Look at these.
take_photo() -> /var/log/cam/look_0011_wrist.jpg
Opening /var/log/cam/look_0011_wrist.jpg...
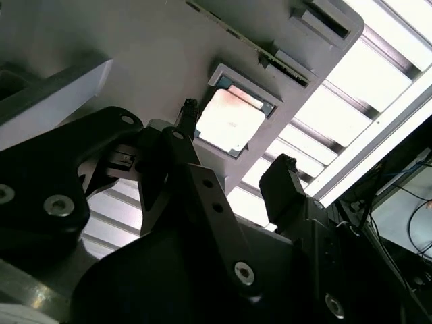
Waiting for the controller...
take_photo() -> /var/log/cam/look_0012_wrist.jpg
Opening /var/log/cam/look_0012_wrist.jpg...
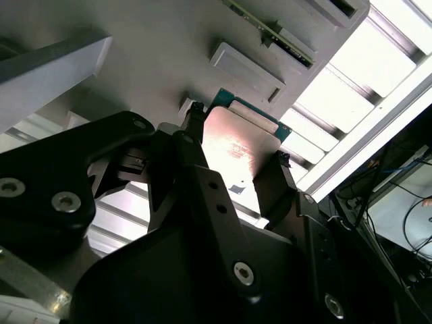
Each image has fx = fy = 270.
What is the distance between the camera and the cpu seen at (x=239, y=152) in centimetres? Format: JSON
{"estimate_cm": 14.4}

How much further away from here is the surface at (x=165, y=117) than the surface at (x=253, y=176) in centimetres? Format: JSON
{"estimate_cm": 7.0}

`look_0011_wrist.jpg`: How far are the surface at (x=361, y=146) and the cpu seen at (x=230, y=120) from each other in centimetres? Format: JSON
{"estimate_cm": 12.6}

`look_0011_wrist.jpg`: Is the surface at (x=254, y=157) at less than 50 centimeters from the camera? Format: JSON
{"estimate": true}

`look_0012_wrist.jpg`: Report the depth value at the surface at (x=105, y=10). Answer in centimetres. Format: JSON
{"estimate_cm": 18.1}

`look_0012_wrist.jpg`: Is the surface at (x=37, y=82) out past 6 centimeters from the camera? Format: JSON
{"estimate": true}

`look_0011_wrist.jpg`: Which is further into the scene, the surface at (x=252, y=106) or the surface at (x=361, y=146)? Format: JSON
{"estimate": "surface at (x=361, y=146)"}

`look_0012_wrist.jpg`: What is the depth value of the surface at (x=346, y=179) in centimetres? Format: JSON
{"estimate_cm": 123.6}

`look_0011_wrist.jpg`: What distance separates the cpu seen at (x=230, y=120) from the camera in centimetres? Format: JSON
{"estimate_cm": 20.3}

